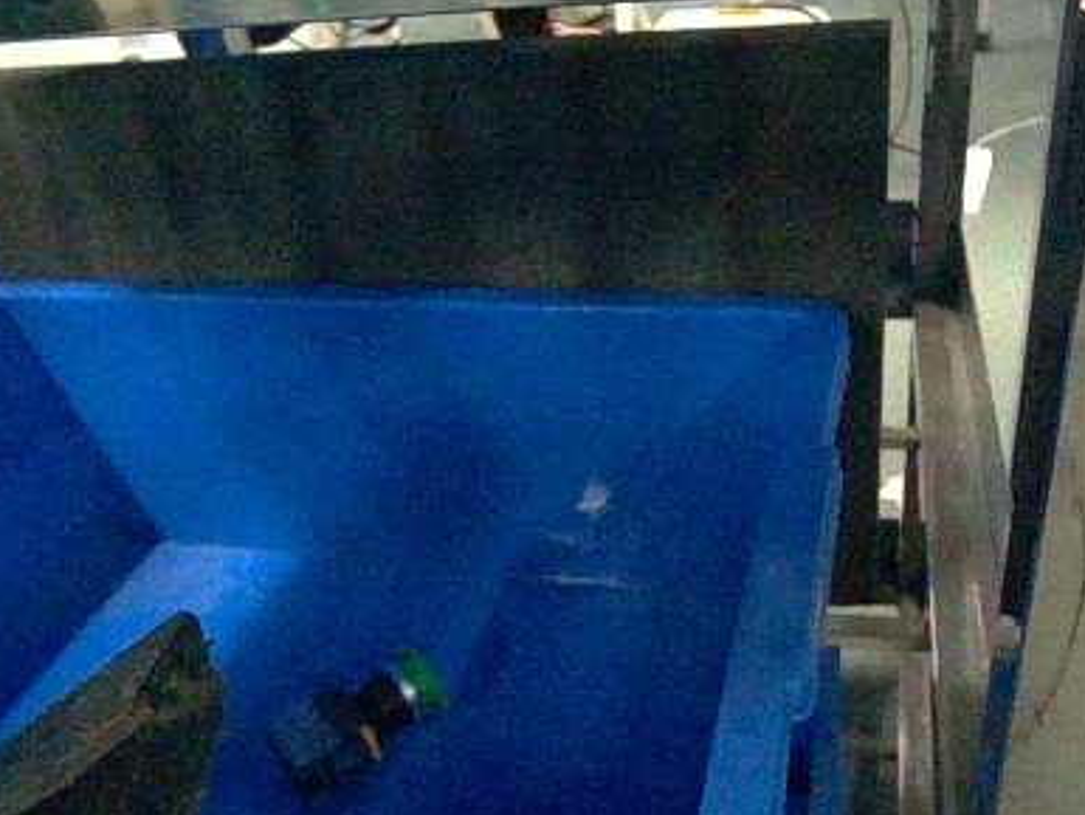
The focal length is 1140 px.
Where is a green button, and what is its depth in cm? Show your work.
Position in the image: (359, 717)
Endpoints: (284, 763), (434, 679)
Apparent size = sqrt((434 - 284)**2 + (763 - 679)**2) = 172 px
Physical size ~ 7.3 cm
Depth = focal length * physical size / apparent size = 1140 * 7.3 / 172 = 48.4 cm
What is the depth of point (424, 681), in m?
0.52
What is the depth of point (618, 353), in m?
0.51
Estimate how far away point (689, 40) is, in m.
0.46
